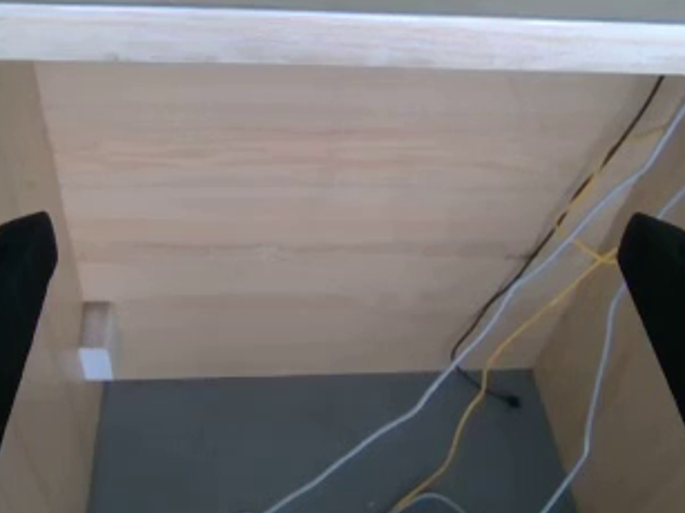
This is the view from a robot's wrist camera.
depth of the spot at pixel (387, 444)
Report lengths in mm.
Close to 1183 millimeters.
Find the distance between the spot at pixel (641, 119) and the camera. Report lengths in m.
It's 0.919 meters away.
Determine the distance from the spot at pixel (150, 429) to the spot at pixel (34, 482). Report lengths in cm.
They're about 40.1 centimeters apart.
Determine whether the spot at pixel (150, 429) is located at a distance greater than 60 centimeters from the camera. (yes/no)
yes
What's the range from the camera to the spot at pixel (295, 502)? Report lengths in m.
It's 1.109 meters away.
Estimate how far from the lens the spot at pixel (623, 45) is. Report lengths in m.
Depth: 0.215 meters.
